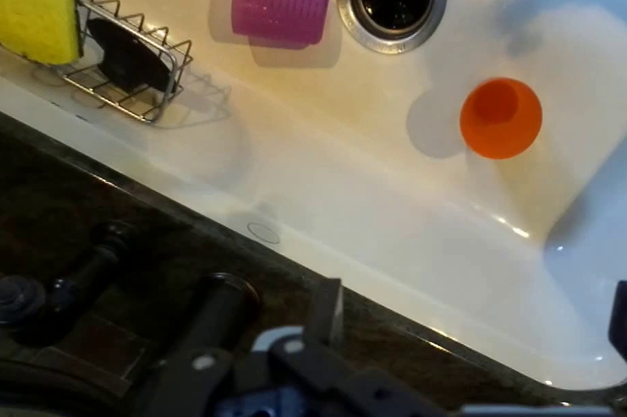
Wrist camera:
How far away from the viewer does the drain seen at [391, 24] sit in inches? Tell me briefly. Looking through the camera, the drain seen at [391, 24] is about 21.0in away.
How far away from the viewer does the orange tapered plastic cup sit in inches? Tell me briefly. Looking through the camera, the orange tapered plastic cup is about 19.8in away.
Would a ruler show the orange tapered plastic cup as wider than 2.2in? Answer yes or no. yes
